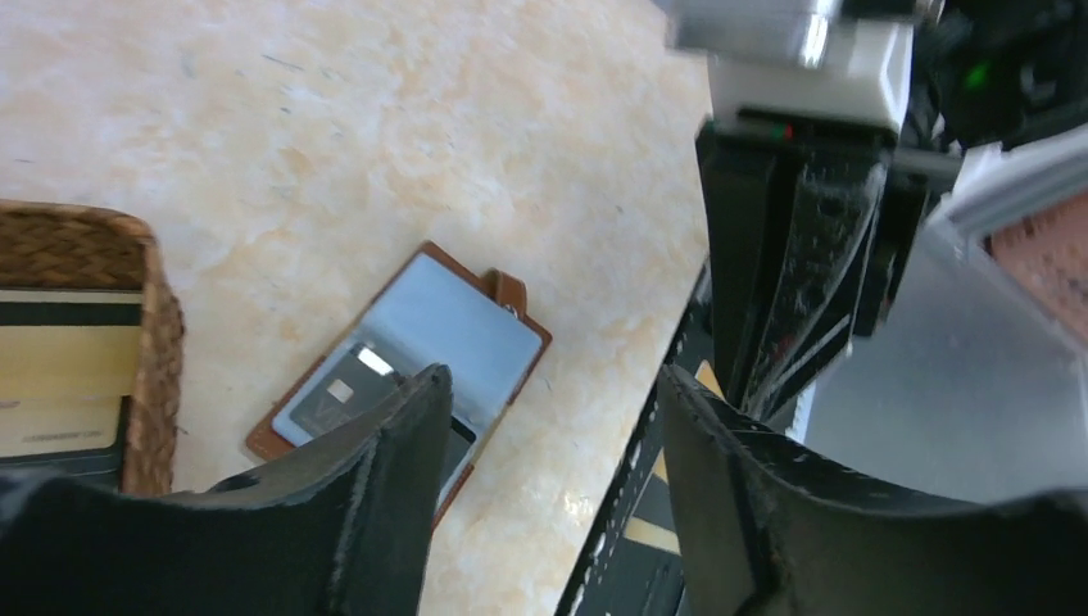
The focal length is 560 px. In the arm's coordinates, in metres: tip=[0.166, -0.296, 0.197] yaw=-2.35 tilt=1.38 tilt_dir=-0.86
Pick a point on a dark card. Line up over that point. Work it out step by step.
Dark card: pixel (331, 398)
Spot straight below the gripper: (421, 492)
Gap right in the picture ≈ -0.054 m
Gap up in the picture ≈ 0.041 m
Picture right, in the arm's axes = (cos(yaw), sin(yaw)) = (cos(-2.35), sin(-2.35)) = (-0.703, -0.711)
Picture up, in the arm's axes = (-sin(yaw), cos(yaw)) = (0.711, -0.703)
Move = gap right × picture right + gap up × picture up = -0.054 × (-0.703, -0.711) + 0.041 × (0.711, -0.703) = (0.067, 0.010) m
New position = tip + move = (0.166, -0.296) + (0.067, 0.010) = (0.233, -0.286) m
Distance to move = √(0.067² + 0.010²) = 0.068 m
Lined up before the move (within 0.02 m)? 0.068 ≥ 0.02, so no
